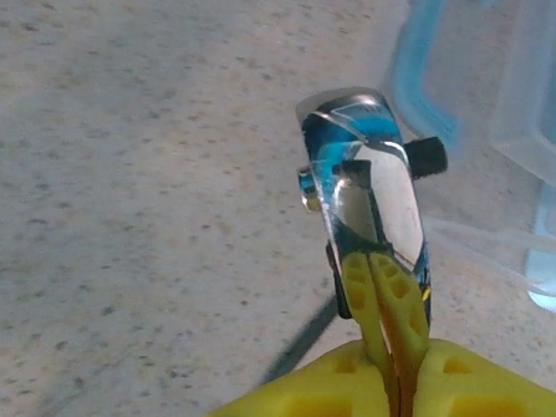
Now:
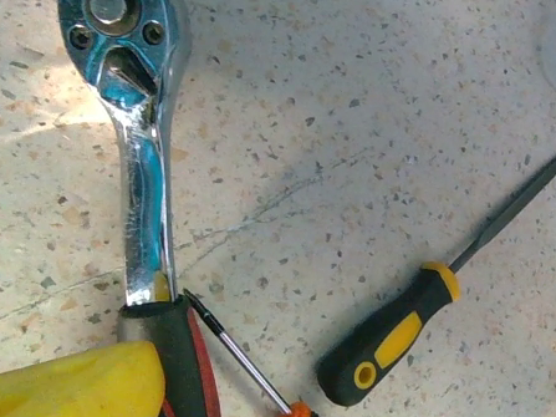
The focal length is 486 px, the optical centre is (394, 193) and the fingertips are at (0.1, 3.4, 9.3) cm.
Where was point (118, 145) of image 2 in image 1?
out of view
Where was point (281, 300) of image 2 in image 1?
out of view
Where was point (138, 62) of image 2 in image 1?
out of view
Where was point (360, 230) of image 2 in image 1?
out of view
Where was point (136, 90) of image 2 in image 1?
out of view
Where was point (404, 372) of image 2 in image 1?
out of view
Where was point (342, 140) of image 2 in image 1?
[101, 348]
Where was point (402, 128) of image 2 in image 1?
[167, 312]
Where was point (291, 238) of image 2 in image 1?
out of view
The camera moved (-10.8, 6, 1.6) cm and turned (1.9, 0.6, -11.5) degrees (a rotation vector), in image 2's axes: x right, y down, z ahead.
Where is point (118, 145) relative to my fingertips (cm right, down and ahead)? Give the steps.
Same point in image 1: out of view, so can't triangulate
Estimated depth ≈ 11.7 cm
Right of the camera = (x - centre x) · depth / focal length = (118 - 394) · 11.7 / 486 = -6.6 cm
Down from the camera = (y - centre y) · depth / focal length = (145 - 193) · 11.7 / 486 = -1.2 cm
Offset = (right, down, depth) - fingertips = (-6.6, -1.2, 11.7) - (0.1, 3.4, 9.3) = (-6.7, -4.6, 2.4) cm
Between the fingers? no
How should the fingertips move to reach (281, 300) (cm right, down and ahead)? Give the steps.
Same point in image 1: out of view, so can't triangulate
Estimated depth ≈ 15.2 cm
Right of the camera = (x - centre x) · depth / focal length = (281 - 394) · 15.2 / 486 = -3.5 cm
Down from the camera = (y - centre y) · depth / focal length = (300 - 193) · 15.2 / 486 = 3.3 cm
Offset = (right, down, depth) - fingertips = (-3.5, 3.3, 15.2) - (0.1, 3.4, 9.3) = (-3.6, -0.1, 5.9) cm
Between the fingers? no
